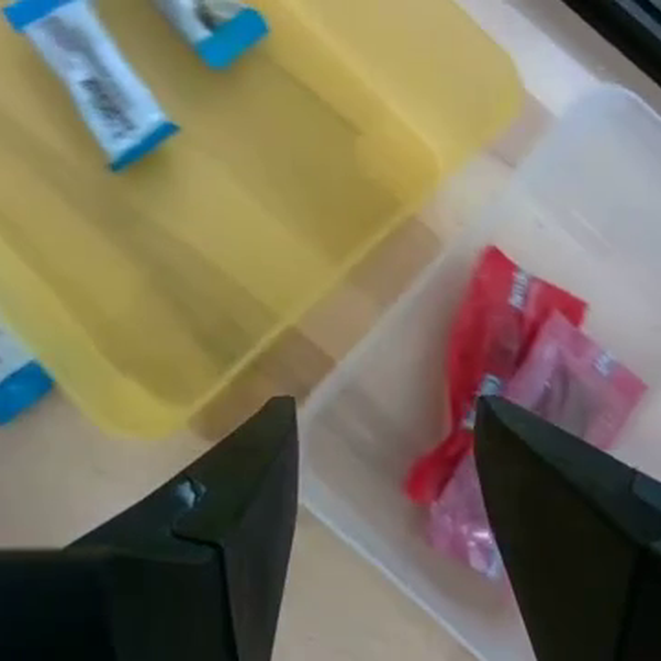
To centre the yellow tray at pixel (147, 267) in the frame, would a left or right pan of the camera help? left
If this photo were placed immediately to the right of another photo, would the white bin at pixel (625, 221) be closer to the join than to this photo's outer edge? no
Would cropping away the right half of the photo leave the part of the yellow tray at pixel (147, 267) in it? yes
